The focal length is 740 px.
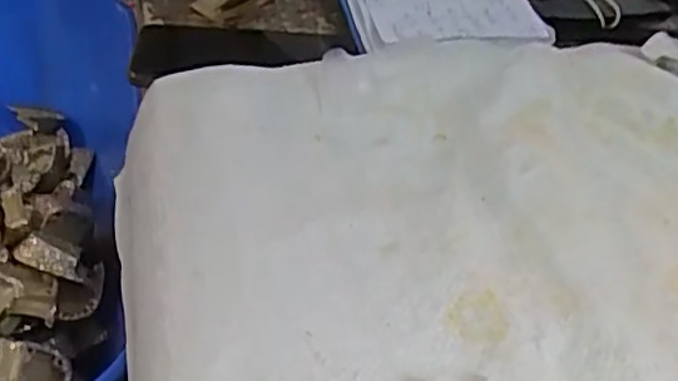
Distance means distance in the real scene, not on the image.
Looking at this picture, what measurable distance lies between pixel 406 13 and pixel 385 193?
7.86 inches

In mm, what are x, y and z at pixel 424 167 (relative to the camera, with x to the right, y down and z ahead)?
(52, -14, 470)

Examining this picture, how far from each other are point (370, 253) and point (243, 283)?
7.3 cm

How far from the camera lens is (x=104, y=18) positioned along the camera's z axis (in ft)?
2.63

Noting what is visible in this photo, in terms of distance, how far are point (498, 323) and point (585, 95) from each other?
0.729ft

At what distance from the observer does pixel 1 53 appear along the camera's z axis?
0.85 meters

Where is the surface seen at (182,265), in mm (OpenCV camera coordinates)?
(-86, 41, 401)

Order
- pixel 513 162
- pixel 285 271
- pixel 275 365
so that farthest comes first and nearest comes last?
pixel 513 162 > pixel 285 271 > pixel 275 365

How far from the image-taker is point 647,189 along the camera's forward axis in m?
0.47

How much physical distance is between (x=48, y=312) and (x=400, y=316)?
28.9 centimetres

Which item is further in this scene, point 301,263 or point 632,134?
point 632,134

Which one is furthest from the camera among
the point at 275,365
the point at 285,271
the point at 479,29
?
the point at 479,29

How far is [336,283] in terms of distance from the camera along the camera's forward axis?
1.276ft

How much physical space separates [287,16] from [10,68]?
16.84 inches

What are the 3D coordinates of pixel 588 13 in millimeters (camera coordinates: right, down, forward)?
(207, -148, 642)

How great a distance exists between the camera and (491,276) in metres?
0.40

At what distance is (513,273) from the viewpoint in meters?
0.41

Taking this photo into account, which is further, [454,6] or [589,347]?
[454,6]

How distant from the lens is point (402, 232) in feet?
1.40

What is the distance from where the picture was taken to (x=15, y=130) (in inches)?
32.43

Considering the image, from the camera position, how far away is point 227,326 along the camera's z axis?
364mm

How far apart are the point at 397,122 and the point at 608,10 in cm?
26.6
